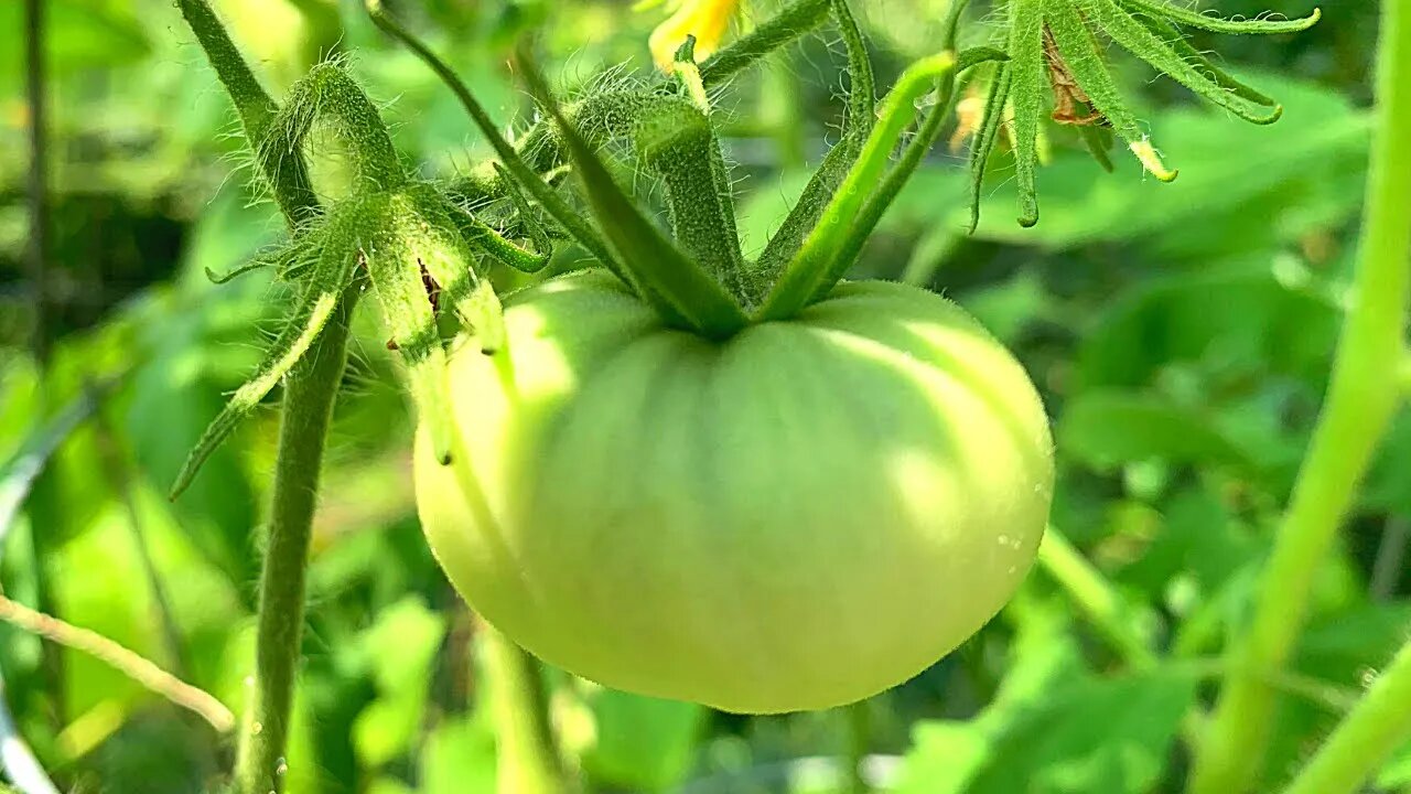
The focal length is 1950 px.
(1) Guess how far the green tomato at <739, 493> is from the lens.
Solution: 175 millimetres
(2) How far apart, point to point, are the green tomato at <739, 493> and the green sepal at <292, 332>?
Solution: 46 millimetres
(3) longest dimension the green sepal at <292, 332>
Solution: 34 millimetres
